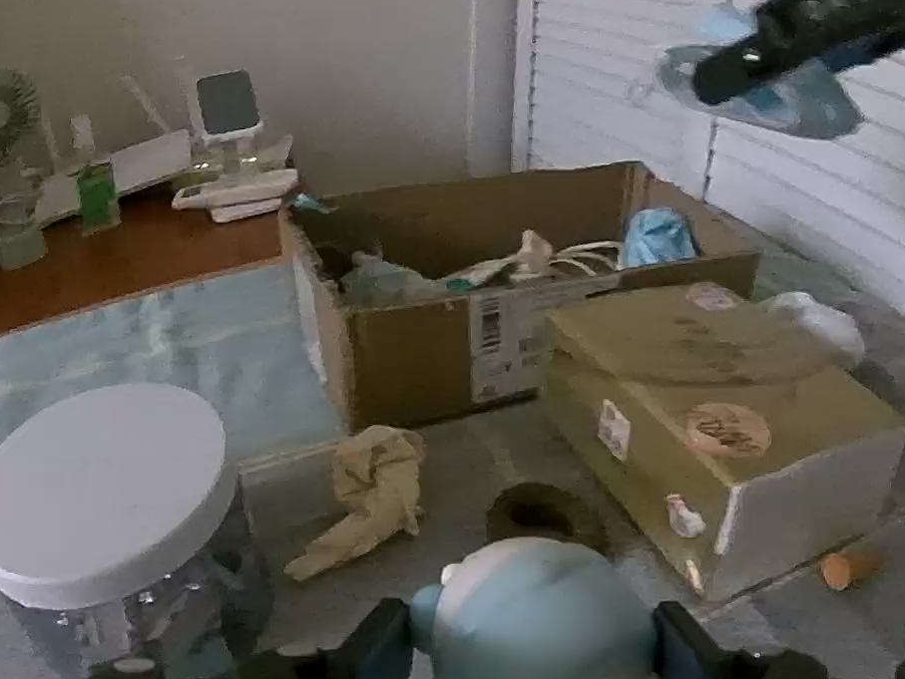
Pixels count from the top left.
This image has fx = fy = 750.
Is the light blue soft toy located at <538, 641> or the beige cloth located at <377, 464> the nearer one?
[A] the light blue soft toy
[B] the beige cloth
A

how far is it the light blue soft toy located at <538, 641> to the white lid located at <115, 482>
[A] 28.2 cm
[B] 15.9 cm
B

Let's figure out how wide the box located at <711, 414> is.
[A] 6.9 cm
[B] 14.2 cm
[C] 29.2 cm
B

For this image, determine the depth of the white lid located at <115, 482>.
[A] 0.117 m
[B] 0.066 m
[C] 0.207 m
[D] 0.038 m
C

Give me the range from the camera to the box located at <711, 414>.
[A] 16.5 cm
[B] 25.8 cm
B

